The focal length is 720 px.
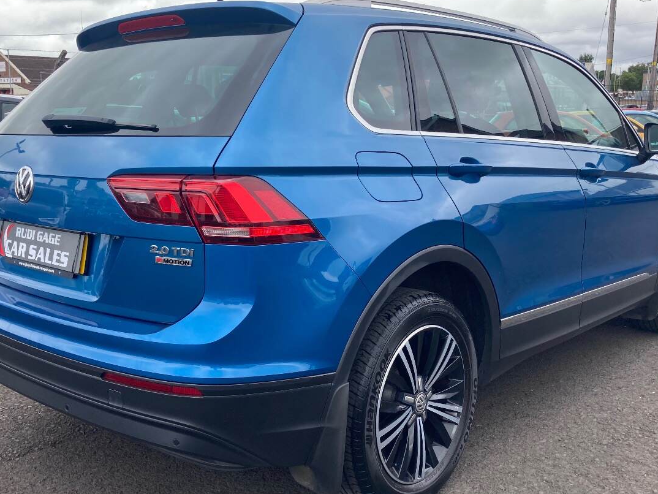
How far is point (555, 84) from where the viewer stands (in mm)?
3566

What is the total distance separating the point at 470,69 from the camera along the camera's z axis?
3.04 m

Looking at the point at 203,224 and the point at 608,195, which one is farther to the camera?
the point at 608,195

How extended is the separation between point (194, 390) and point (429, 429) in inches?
42.1

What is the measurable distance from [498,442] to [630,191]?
1619mm

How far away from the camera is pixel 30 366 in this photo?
231cm

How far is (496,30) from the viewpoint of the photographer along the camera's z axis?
3.29 meters

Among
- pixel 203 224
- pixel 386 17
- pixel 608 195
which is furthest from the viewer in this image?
pixel 608 195

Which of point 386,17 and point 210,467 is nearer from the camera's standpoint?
point 210,467

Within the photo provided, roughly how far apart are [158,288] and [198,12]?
1.00 m

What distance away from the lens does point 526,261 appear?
3036 millimetres

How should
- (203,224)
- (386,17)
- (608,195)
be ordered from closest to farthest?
(203,224), (386,17), (608,195)

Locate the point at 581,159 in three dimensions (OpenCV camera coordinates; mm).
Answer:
(1205, -416, 3474)

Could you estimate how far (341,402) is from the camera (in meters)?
2.23

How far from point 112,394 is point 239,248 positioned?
23.1 inches

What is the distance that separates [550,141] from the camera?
3.32 metres

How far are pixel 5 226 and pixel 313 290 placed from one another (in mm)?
1208

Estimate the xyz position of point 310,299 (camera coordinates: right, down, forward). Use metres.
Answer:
(-0.05, 0.15, 2.10)

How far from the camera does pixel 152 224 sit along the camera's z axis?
2.06 metres

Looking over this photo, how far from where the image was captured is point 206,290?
6.61 ft

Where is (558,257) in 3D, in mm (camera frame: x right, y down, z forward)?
(1027, 45, 3261)

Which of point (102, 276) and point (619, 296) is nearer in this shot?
point (102, 276)

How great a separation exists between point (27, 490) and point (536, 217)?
2.28m
